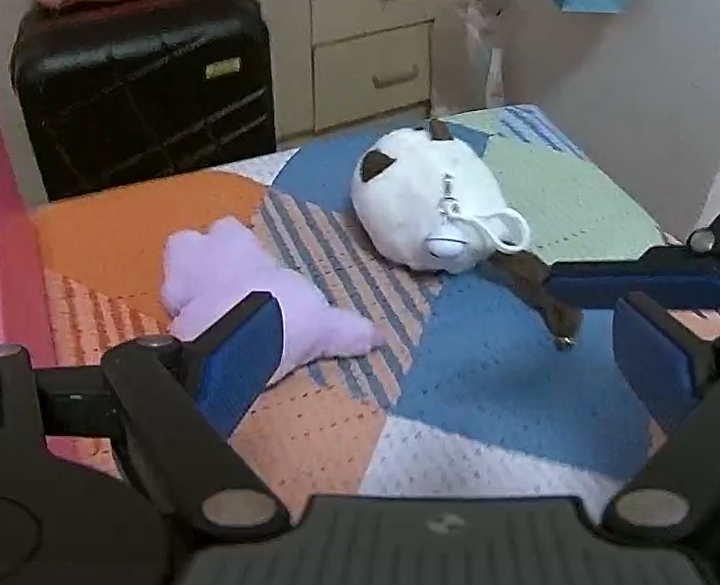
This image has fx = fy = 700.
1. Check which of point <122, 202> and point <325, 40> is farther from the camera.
point <325, 40>
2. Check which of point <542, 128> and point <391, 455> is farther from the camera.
point <542, 128>
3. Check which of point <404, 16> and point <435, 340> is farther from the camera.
point <404, 16>
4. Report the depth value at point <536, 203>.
about 431 millimetres
